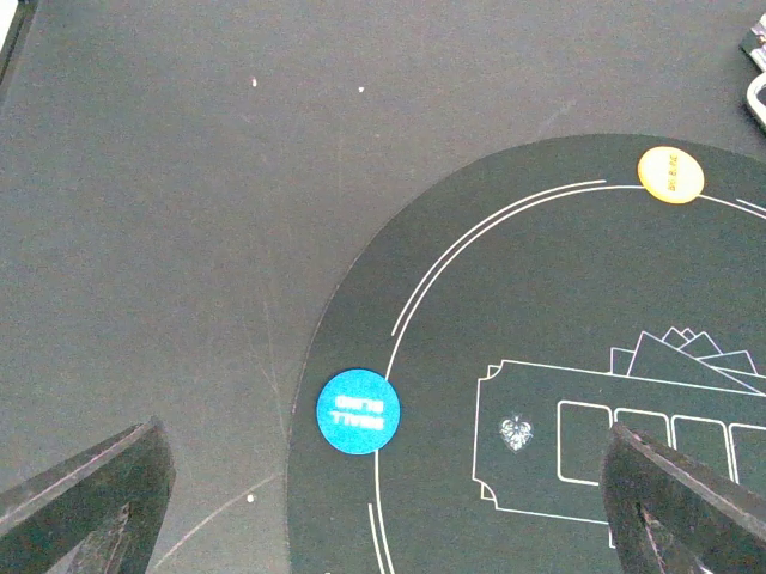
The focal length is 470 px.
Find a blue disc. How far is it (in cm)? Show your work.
Position in the image: (357, 405)
Endpoints: (358, 368), (358, 453)
Size in the image = 453 - 368 = 85 px
Actual size: about 4.9 cm
Depth = focal length * actual size / size in the image = 470 * 4.9 / 85 = 27.1 cm
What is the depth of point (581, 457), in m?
0.27
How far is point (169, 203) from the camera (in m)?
0.33
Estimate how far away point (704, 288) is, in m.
0.32
